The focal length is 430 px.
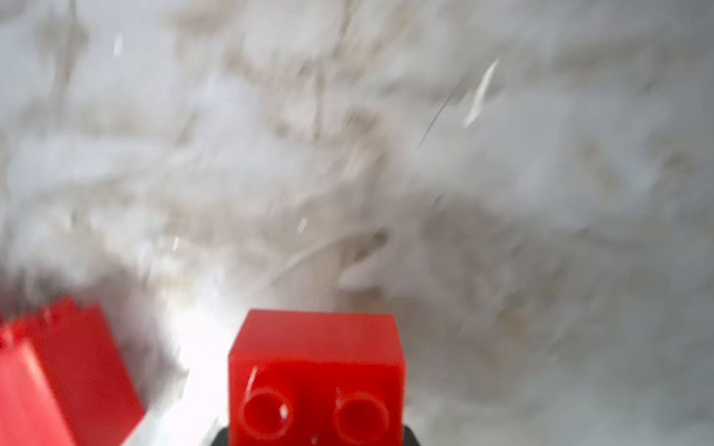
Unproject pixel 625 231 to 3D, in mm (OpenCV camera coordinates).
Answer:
(79, 2, 137)

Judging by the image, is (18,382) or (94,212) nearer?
(18,382)

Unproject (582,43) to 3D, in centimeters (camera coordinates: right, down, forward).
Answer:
(6.5, -4.9, 13.0)

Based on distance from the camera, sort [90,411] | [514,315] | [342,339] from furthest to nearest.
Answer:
[514,315], [90,411], [342,339]

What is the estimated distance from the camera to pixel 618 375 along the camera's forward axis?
0.142 metres

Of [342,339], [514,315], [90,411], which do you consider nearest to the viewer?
[342,339]

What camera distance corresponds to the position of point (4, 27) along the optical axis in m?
0.120

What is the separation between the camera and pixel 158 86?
124mm

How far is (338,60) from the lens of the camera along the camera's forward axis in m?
0.127

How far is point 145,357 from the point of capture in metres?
0.134

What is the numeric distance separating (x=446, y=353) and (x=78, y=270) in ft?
0.391

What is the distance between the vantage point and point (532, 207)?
0.442 ft

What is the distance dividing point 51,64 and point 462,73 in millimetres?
125

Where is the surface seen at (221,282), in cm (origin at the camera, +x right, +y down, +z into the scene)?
(-4.3, 1.8, 13.2)

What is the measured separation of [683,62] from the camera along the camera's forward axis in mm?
132

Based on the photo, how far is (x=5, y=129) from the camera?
12.3 centimetres

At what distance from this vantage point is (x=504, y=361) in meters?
0.139

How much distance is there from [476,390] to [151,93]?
5.23 inches

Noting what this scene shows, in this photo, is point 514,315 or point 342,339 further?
point 514,315

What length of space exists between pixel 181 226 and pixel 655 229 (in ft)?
0.471

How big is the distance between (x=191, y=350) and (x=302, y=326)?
0.062 meters

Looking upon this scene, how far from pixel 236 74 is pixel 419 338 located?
0.095 meters
